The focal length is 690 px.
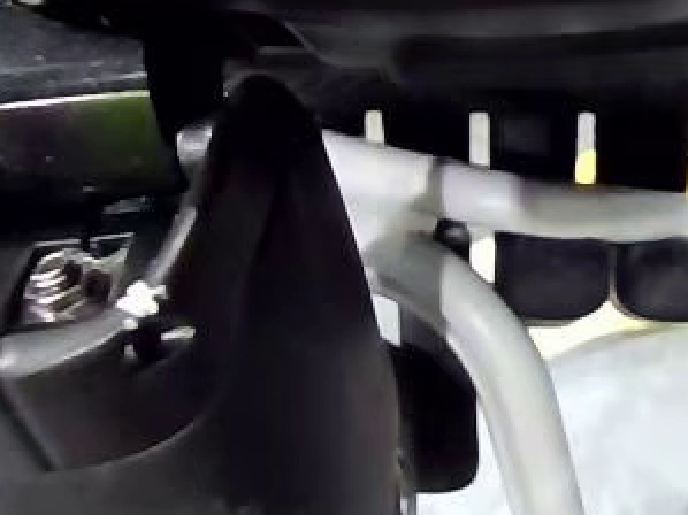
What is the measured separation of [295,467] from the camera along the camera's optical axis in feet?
0.212

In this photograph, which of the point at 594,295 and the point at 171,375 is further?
the point at 594,295

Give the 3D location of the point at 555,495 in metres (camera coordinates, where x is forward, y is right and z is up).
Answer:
(0.115, 0.035, -0.039)

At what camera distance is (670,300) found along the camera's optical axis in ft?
0.385

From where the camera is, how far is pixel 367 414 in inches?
2.89

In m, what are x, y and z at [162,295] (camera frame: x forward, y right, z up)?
(0.050, -0.012, -0.003)

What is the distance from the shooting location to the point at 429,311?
10.1cm

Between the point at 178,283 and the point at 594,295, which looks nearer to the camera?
the point at 178,283

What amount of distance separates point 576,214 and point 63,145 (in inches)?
2.81

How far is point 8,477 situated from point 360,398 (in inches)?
1.21

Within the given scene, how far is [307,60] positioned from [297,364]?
33 mm

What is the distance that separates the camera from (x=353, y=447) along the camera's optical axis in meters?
0.071

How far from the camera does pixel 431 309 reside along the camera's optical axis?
101 millimetres

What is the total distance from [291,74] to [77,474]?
44mm

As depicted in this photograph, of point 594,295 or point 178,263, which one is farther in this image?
point 594,295

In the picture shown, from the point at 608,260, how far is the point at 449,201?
0.108ft

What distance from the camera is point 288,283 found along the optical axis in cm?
6.2

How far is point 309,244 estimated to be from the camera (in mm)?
64

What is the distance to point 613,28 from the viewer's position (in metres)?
0.056

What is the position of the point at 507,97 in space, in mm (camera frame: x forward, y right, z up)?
(81, 20, 19)
